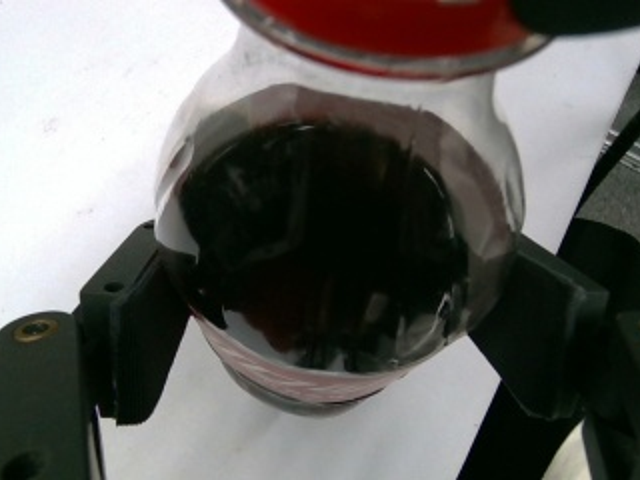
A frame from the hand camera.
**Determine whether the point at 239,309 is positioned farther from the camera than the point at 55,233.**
no

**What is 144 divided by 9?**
It is 16.

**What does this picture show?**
A clear bottle with a red cap and dark liquid inside is held between two black gripper fingers above a white surface.

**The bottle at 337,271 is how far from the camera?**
The depth is 7.0 cm.

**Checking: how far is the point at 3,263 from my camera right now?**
About 20.7 cm from the camera.

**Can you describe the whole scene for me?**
A black gripper holds a clear bottle of dark liquid, seen from above, with a red cap at the top of the view. Beneath it is a white surface with a few faint marks. Black and grey areas can be seen along the right side.

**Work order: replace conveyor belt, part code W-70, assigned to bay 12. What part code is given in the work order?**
The part code is W-70.

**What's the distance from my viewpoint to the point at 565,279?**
Maybe 8.1 cm.

